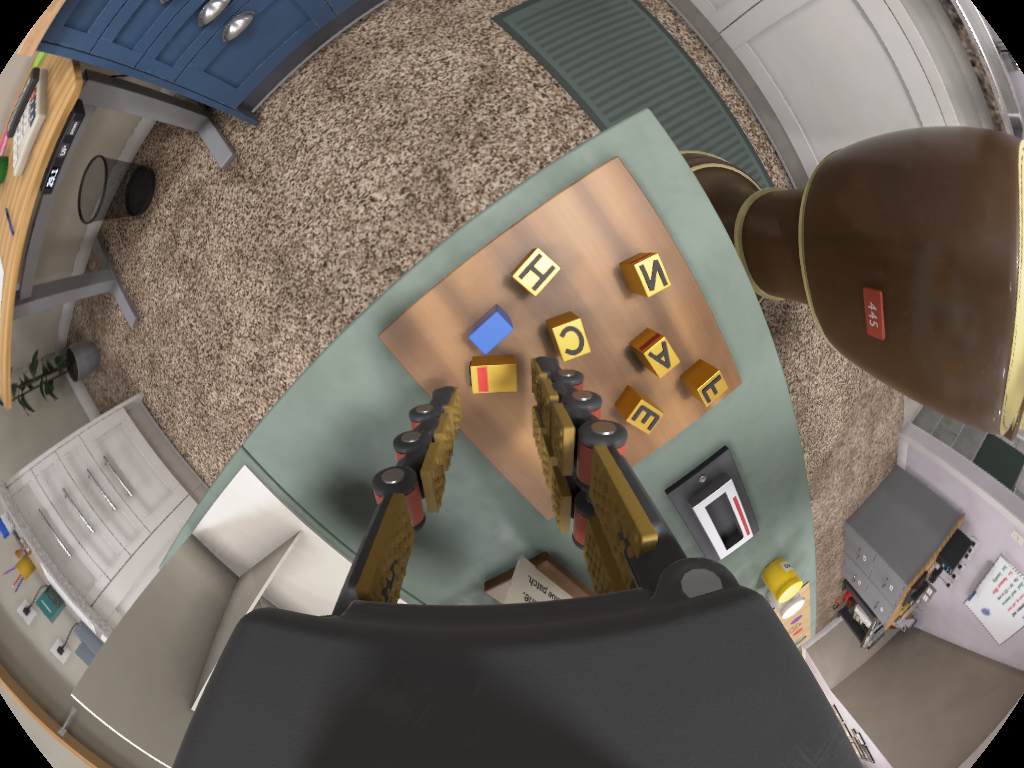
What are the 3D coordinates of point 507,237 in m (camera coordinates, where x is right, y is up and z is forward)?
(-0.003, 0.091, 0.211)

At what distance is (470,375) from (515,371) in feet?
0.091

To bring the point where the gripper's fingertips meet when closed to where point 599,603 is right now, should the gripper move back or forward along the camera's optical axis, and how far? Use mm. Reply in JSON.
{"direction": "back", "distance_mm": 118}

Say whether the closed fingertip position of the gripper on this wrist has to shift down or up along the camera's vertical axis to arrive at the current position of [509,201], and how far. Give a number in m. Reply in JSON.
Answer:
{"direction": "up", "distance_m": 0.132}

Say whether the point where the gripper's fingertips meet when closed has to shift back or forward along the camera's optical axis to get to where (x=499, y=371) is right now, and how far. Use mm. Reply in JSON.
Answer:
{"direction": "forward", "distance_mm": 49}

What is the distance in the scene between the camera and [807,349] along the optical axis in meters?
1.138

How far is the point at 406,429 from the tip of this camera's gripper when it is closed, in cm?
11.9

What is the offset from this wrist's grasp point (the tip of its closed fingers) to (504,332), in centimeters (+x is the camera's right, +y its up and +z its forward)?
(0.3, 4.3, 2.5)

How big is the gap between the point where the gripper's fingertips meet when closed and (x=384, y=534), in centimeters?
9.2

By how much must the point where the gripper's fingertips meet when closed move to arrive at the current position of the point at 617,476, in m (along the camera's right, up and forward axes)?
(0.033, -0.007, -0.086)

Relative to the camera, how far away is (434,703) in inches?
1.21

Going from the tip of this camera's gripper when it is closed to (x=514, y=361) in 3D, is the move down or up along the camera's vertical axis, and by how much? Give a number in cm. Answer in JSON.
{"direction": "up", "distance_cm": 2.9}

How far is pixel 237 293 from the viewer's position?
0.963 metres

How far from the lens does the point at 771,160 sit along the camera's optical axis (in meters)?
0.883

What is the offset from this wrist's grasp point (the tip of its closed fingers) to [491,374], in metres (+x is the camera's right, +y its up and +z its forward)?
(-0.005, 0.021, 0.050)

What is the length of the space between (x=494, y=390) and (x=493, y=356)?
0.081 feet

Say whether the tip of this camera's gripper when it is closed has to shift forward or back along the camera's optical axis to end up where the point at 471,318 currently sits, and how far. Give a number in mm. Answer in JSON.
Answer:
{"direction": "forward", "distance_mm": 59}

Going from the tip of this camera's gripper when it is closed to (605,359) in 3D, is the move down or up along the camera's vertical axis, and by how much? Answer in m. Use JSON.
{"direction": "up", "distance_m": 0.032}

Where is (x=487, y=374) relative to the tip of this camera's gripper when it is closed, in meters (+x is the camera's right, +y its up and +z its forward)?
(-0.008, 0.021, 0.050)
